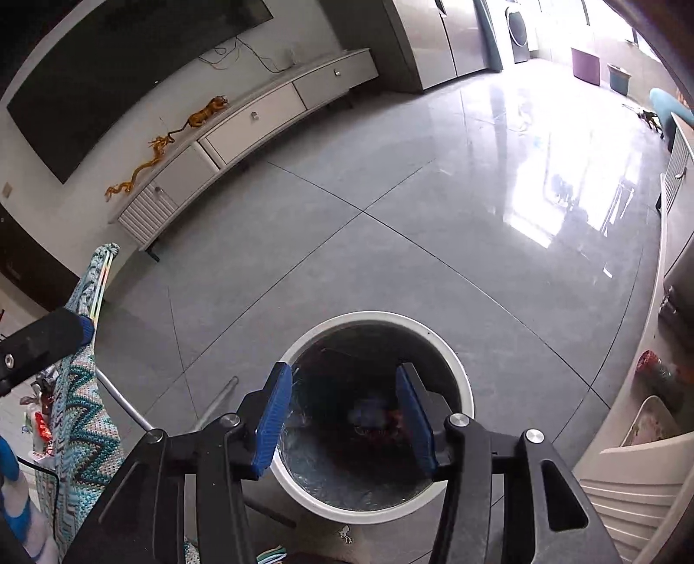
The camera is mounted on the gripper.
**Question:** Which of these is closer to the viewer: the point at column 252, row 176 or the point at column 496, row 256?
**Answer:** The point at column 496, row 256

**Question:** Which of these is closer to the viewer: the point at column 262, row 117 or the point at column 171, row 308?
**Answer:** The point at column 171, row 308

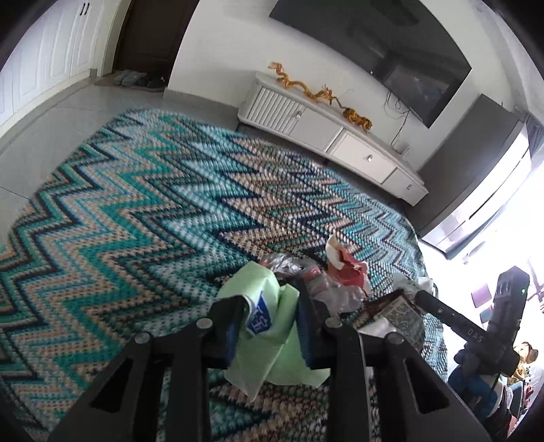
**Question:** Which of these is closer to the viewer: the zigzag rug near column 136, row 221 or the light green plastic bag near column 269, row 343?
**Answer:** The light green plastic bag

**Question:** Which of these is closer to the viewer: the point at column 164, row 259 or the point at column 403, row 209?
**Answer:** The point at column 164, row 259

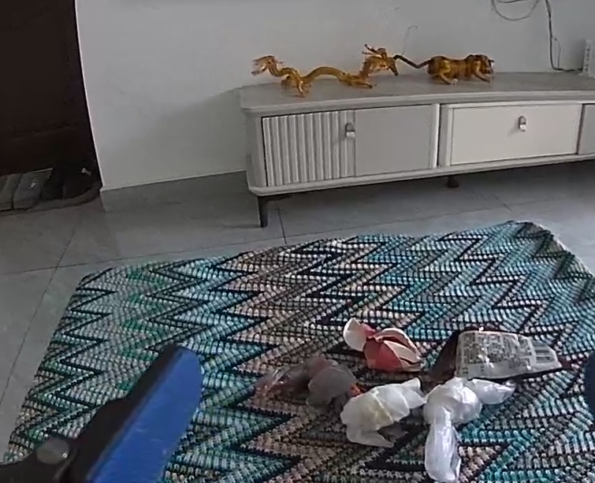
**Question:** Which of these is closer to the viewer: the point at column 79, row 5 or the point at column 126, row 328?
**Answer:** The point at column 126, row 328

